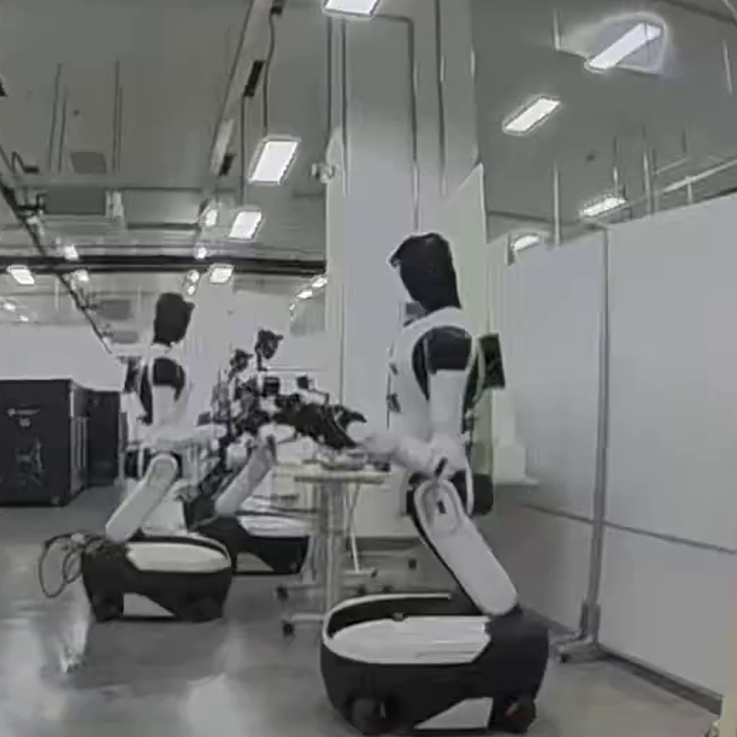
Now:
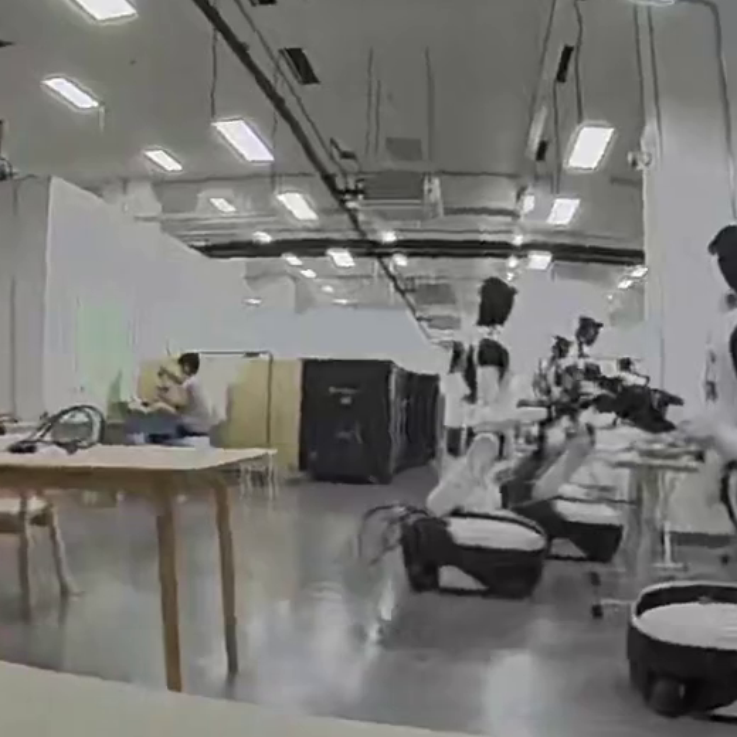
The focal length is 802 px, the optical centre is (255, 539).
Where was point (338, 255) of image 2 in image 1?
[18, 273]
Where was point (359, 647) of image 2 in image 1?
[49, 686]
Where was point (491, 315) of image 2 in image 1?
[167, 332]
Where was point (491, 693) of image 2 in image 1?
[189, 732]
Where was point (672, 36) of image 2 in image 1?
[365, 51]
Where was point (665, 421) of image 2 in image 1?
[347, 438]
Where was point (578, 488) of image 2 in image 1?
[262, 500]
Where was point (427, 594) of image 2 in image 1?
[113, 624]
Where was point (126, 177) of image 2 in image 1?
out of view
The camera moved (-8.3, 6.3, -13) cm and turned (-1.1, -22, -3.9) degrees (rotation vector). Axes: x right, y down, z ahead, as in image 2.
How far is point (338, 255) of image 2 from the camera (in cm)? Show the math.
Match in image 1: (18, 273)
Lens distortion: too large to triangulate
Depth by eye ~ 834.9 cm
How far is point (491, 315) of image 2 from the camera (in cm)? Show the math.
Match in image 1: (167, 332)
Lens distortion: too large to triangulate
Depth by eye ~ 371.8 cm
